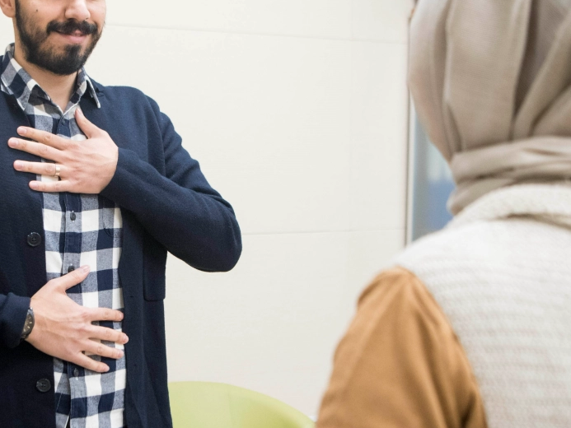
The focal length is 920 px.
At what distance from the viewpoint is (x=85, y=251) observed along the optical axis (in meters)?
1.70

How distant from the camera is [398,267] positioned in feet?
2.58

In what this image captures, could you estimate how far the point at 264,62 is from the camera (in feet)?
10.4

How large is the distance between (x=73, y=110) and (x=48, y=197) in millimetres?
189

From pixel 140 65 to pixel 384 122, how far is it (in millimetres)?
991

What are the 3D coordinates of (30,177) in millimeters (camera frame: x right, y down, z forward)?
(-465, -68, 1659)

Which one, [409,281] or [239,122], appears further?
[239,122]

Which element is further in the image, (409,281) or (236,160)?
(236,160)

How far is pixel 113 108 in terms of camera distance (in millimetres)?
1855

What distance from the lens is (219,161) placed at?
3100 mm

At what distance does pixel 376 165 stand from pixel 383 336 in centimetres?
273

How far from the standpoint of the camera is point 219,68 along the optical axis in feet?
10.1

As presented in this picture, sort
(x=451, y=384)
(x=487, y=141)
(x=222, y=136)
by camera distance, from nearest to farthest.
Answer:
(x=451, y=384) → (x=487, y=141) → (x=222, y=136)

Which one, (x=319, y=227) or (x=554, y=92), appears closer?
(x=554, y=92)

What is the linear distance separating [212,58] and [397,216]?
959 mm

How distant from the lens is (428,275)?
2.50 feet

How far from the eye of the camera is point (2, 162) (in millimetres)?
1643

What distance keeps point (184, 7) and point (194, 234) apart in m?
1.45

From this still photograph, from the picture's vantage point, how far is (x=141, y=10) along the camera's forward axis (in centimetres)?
292

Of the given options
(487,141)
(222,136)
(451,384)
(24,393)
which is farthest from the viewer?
(222,136)

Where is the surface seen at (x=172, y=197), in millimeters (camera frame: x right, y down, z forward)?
(-212, -30, 1718)

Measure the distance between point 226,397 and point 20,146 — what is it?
145 cm

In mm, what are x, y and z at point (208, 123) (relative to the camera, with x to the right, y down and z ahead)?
(-255, -299, 3064)
